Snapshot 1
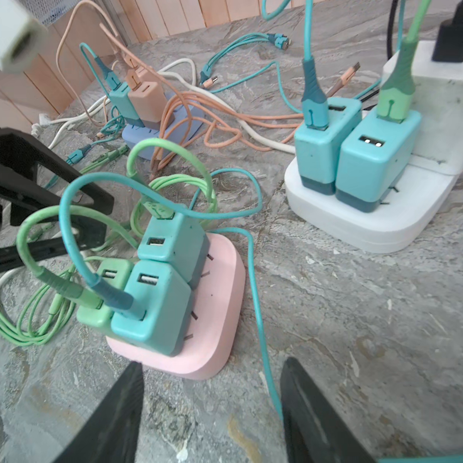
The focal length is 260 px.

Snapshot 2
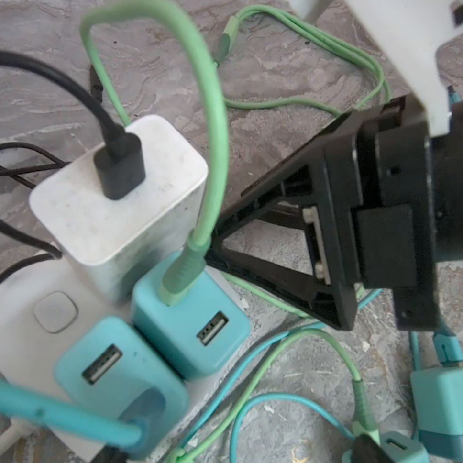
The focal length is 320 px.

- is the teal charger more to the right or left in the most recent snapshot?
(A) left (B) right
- (A)
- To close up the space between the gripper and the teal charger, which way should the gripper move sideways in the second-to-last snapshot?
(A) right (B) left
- (A)
